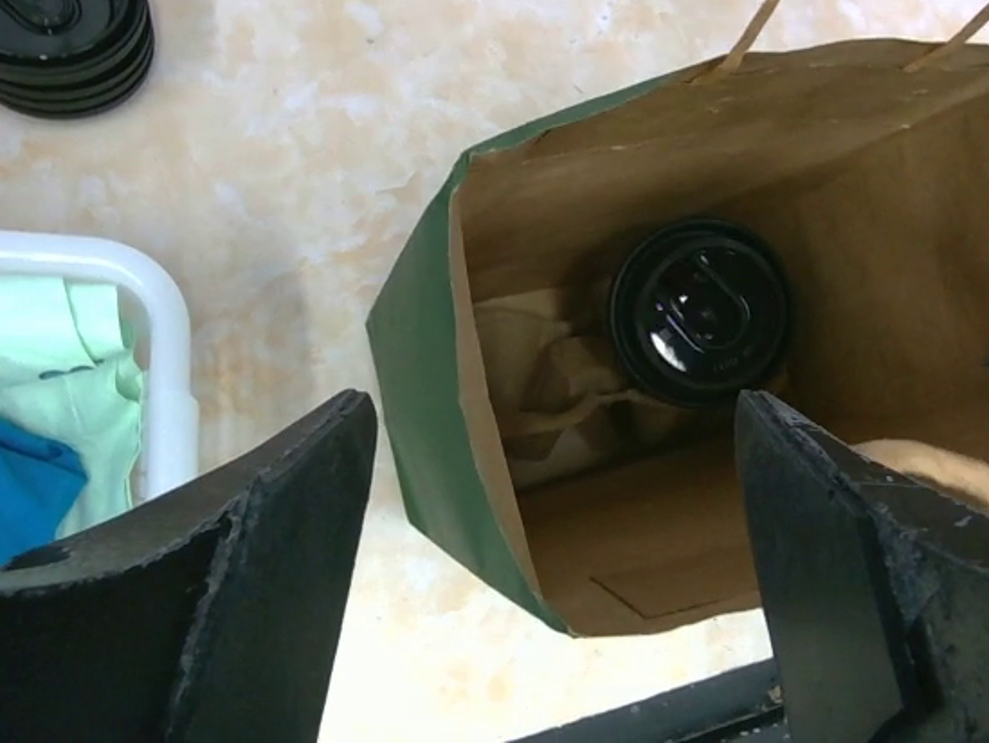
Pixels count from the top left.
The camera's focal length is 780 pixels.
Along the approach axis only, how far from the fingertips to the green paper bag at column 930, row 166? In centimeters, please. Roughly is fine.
approx. 16 centimeters
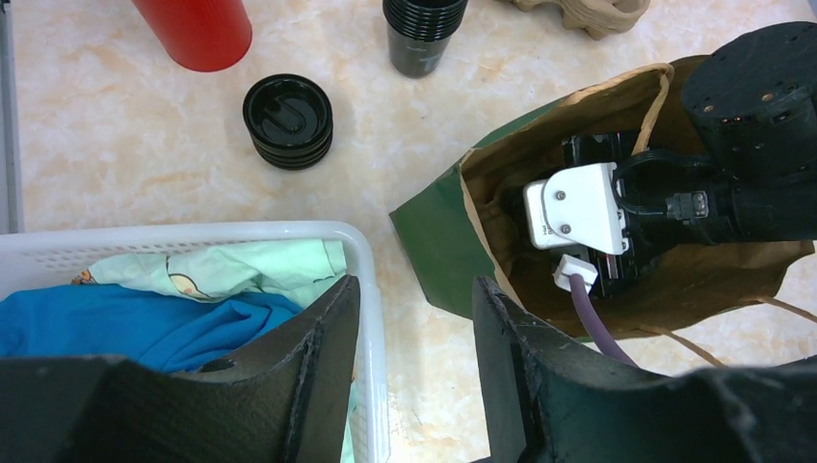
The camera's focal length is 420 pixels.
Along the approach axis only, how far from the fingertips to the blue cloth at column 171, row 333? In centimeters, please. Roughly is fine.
approx. 8 centimeters
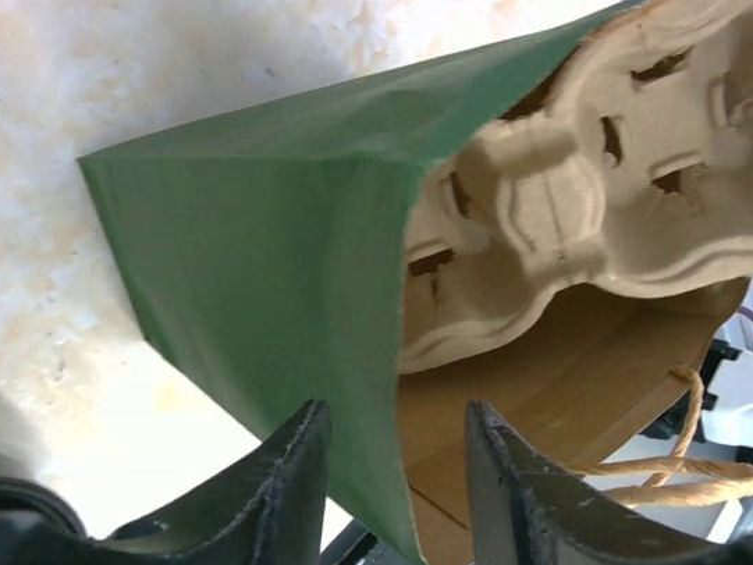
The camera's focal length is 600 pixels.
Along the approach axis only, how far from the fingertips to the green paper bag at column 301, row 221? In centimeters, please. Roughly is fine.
approx. 4 centimeters
